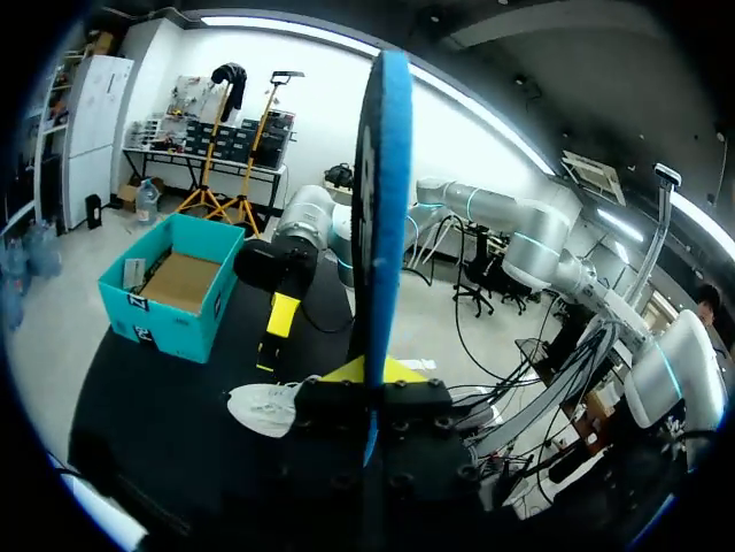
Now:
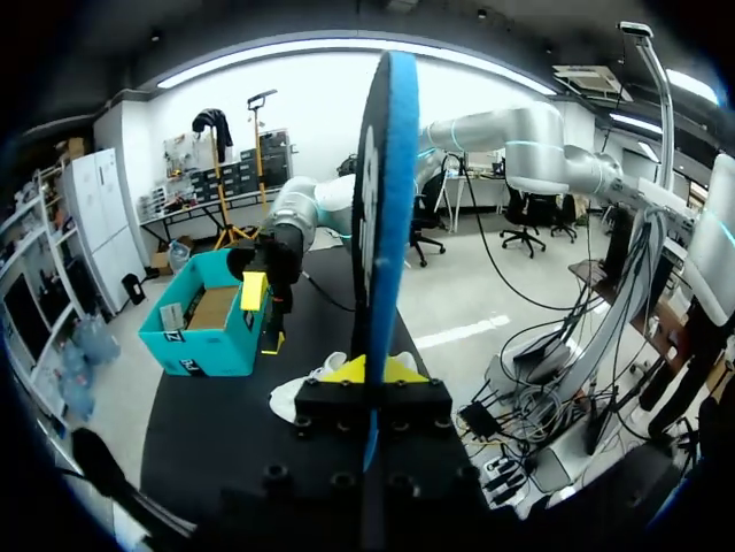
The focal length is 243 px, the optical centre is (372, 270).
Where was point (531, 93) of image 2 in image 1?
[531, 167]
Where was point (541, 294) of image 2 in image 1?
[480, 355]
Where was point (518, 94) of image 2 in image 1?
[519, 165]
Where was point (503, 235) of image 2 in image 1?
[457, 288]
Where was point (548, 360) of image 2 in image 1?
[474, 417]
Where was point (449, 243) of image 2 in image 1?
[405, 279]
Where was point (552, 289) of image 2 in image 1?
[490, 352]
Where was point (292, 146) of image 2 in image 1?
[292, 133]
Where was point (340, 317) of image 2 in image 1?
[303, 330]
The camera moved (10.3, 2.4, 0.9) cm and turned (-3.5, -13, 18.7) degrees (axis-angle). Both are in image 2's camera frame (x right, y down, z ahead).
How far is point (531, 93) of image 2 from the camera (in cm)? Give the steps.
Same point in image 1: (531, 167)
Lens distortion: too large to triangulate
Depth by eye ≈ 267.6 cm
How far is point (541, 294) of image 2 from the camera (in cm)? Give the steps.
Same point in image 1: (480, 355)
Lens distortion: too large to triangulate
Depth by eye ≈ 188.7 cm
